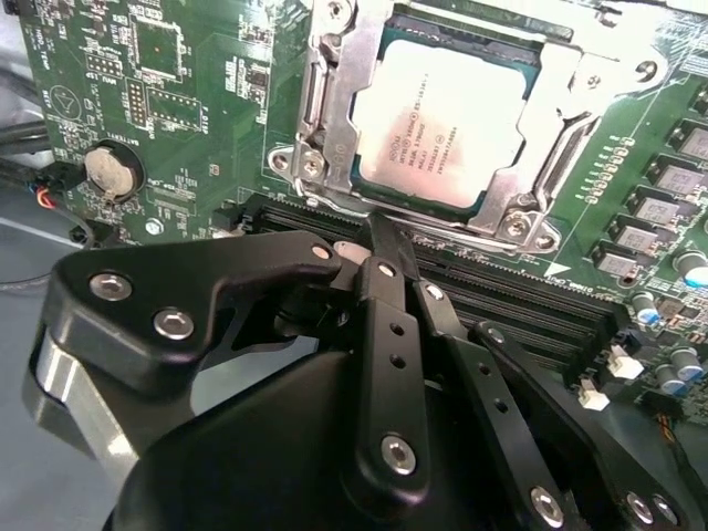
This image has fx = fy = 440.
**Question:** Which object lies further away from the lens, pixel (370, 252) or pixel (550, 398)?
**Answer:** pixel (370, 252)

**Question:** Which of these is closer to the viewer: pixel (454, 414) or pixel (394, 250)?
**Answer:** pixel (454, 414)

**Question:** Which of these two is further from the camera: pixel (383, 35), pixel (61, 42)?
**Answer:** pixel (61, 42)

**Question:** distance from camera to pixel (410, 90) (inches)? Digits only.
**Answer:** 4.9

